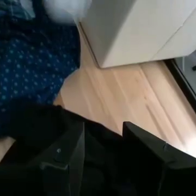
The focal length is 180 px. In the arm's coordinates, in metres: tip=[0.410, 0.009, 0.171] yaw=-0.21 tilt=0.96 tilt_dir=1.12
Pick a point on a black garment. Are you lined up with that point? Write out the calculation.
Black garment: at (103, 149)
Going straight down, the gripper lands at: (57, 174)
Error right in the picture ~ 0.060 m
Error up in the picture ~ 0.033 m
Picture right, in the arm's axes = (cos(yaw), sin(yaw)) = (cos(-0.21), sin(-0.21)) = (0.978, -0.208)
Picture up, in the arm's axes = (-sin(yaw), cos(yaw)) = (0.208, 0.978)
Move = error right * picture right + error up * picture up = 0.060 * (0.978, -0.208) + 0.033 * (0.208, 0.978) = (0.066, 0.020) m
New position = tip + move = (0.410, 0.009) + (0.066, 0.020) = (0.476, 0.029) m
Distance to move = sqrt(0.066**2 + 0.020**2) = 0.069 m
Lined up (within 0.02 m)? 0.069 >= 0.02, so no
